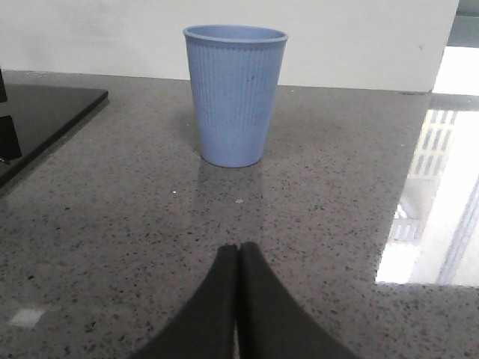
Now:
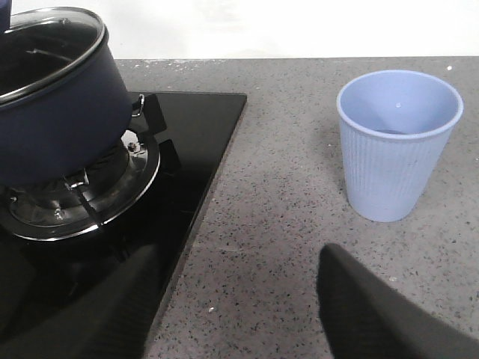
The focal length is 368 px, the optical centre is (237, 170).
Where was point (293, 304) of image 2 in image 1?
[130, 224]
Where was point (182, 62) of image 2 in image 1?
[42, 73]
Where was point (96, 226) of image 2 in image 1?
out of view
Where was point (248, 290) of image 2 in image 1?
[75, 217]
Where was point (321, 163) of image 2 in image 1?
[178, 134]
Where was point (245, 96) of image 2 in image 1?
[105, 91]
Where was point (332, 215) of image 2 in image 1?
[184, 164]
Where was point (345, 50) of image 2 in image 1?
hidden
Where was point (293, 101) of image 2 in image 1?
[155, 100]
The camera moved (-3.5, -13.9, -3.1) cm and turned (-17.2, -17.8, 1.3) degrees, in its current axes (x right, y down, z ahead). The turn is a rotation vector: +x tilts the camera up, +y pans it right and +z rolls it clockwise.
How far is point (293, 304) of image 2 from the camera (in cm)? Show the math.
Match in image 1: (130, 224)
Lens distortion: small
Without the rotation = (130, 224) rotated by (17.2, 17.8, -1.3) degrees = (248, 113)
Shift in y = 113 − 304 = -191 px
Pixels from centre = 113 − 170 = -57 px
Depth = (focal length × move down − pixels from centre × move ahead) / shift = (368 × (-13.9) − (-57) × (-3.1)) / (-191) = (-5115.2 − 176.7) / (-191) = -5291.9 / (-191) = 27.7 cm
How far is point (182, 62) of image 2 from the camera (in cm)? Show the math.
Match in image 1: (42, 73)
Lens distortion: small
Without the rotation = (42, 73) rotated by (17.2, 17.8, -1.3) degrees = (154, -37)
Shift in y = -37 − 62 = -99 px
Pixels from centre = -37 − 170 = -207 px
Depth = (focal length × move down − pixels from centre × move ahead) / shift = (368 × (-13.9) − (-207) × (-3.1)) / (-99) = (-5115.2 − 641.7) / (-99) = -5756.9 / (-99) = 58.2 cm
